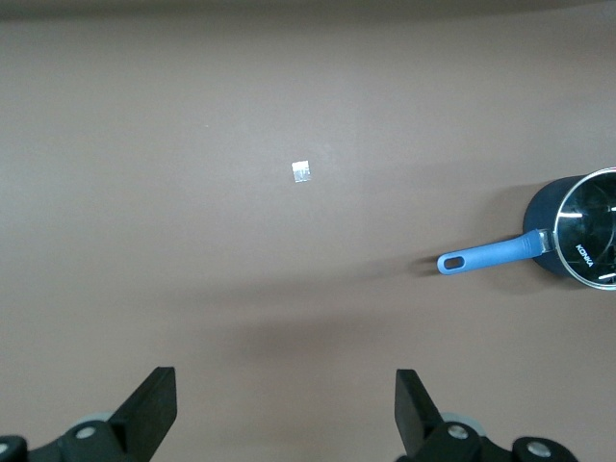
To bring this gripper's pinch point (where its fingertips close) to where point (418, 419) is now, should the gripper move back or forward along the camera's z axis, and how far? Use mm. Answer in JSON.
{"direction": "back", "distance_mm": 49}

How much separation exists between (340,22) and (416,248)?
1.205 ft

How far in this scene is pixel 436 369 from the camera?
1.984 feet

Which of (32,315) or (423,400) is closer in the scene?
(423,400)

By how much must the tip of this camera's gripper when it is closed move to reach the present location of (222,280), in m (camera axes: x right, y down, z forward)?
(-0.128, 0.009, 0.422)

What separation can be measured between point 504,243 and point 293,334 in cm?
34.0

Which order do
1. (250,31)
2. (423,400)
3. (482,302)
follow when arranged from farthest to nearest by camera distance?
(482,302)
(250,31)
(423,400)

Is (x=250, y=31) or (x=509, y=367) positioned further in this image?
(x=509, y=367)

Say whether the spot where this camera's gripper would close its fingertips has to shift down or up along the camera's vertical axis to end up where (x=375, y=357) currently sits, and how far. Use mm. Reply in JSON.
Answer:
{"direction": "down", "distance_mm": 135}

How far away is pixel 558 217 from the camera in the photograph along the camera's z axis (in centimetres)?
50.6

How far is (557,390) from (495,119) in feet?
1.495

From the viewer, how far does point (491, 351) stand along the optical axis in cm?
60.5

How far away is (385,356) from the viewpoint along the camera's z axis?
601 millimetres

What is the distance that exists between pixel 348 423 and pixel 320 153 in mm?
439

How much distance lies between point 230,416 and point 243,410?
2.3 centimetres

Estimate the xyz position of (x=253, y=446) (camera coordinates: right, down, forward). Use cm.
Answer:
(-9.4, 34.5, 60.6)

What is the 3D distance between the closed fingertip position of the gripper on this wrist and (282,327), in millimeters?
439

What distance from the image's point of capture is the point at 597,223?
530 mm

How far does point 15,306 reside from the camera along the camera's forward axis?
580 mm

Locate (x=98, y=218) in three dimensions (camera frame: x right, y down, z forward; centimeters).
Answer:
(-32.9, -2.7, 57.4)

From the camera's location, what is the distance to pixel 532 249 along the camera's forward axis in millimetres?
513

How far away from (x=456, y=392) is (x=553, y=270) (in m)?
0.246

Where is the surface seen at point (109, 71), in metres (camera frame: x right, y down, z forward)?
(-0.305, -0.247, 0.559)

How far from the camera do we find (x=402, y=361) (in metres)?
0.603

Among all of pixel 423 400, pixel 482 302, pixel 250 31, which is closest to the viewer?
pixel 423 400

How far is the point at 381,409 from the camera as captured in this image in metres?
0.607
